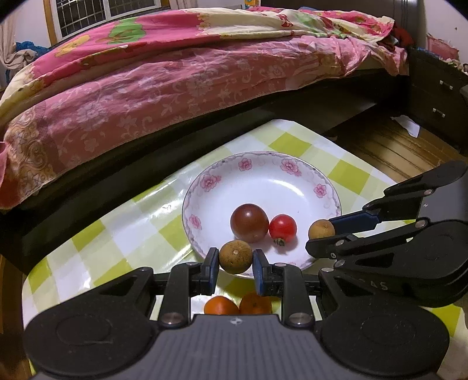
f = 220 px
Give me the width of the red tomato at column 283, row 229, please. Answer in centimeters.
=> ~3cm
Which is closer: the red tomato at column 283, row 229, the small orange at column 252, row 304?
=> the small orange
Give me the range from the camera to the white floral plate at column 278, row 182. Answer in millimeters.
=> ~293mm
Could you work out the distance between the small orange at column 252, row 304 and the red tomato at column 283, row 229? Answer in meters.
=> ~0.08m
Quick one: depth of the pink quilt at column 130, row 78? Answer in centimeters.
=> ~24cm
